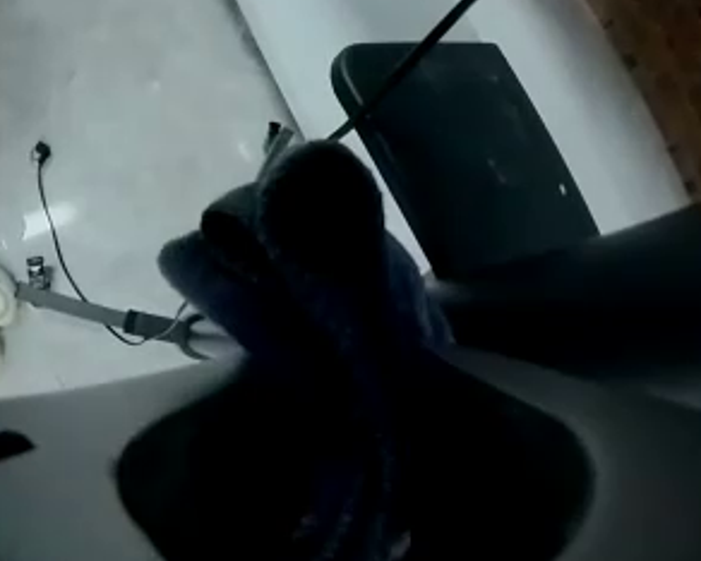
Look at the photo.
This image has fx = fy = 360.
What's the distance from my viewpoint to the dark blue cloth located at <298, 240>, in cm?
7.5
How far does the camera sit from point <253, 145>, in cm?
78.6
